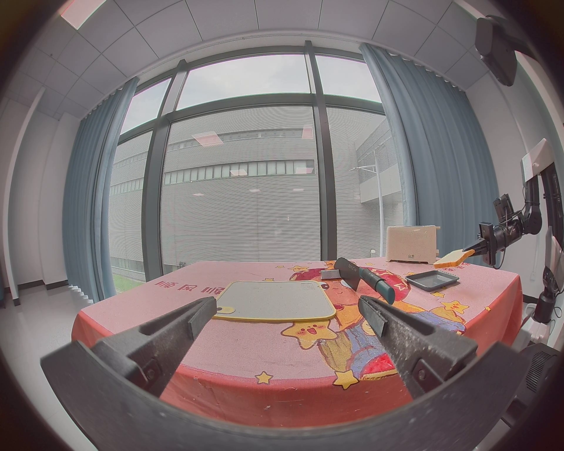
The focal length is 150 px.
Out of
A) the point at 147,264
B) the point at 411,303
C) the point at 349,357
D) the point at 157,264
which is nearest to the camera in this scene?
the point at 349,357

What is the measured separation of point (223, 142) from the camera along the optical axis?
1.15 meters

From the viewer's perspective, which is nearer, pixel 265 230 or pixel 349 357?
pixel 349 357

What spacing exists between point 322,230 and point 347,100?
1.19 m

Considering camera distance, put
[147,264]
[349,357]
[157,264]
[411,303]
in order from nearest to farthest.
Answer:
1. [349,357]
2. [411,303]
3. [147,264]
4. [157,264]

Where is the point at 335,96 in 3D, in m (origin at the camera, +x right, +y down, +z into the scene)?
(0.481, -1.133, 1.057)

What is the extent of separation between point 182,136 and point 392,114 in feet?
5.98

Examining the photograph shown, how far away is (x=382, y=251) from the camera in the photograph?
107.0 cm

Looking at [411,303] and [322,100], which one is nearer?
[411,303]

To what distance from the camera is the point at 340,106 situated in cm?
107.2

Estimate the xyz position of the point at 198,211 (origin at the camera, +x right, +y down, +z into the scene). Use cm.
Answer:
(-66.4, -10.6, 113.8)

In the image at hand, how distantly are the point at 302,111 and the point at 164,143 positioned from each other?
1318mm

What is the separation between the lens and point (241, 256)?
112.3 cm

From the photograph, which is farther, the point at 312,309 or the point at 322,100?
the point at 322,100

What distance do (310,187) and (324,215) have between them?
0.25 m

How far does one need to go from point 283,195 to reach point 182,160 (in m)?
0.96

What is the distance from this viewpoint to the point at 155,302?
0.849ft

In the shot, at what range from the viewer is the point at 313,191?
3.638 feet

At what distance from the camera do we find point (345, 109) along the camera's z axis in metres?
1.08

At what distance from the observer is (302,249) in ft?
3.62

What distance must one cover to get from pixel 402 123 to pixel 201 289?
152.2 centimetres

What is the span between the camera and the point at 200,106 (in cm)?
110.1

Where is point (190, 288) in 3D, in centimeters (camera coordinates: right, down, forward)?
(-25.1, 17.6, 36.9)
